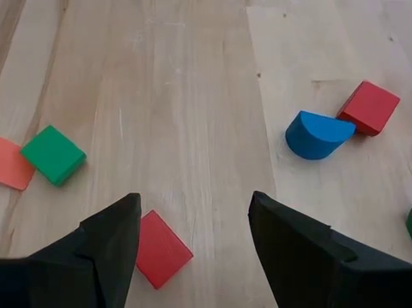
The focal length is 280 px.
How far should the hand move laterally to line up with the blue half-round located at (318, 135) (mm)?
Right: 88mm.
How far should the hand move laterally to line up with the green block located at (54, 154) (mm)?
Left: 94mm.
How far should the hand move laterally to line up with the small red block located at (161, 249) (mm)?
Left: 17mm.
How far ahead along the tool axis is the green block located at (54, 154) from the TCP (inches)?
3.5in.
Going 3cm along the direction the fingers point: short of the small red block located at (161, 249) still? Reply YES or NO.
YES.
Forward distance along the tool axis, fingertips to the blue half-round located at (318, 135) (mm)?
87mm.
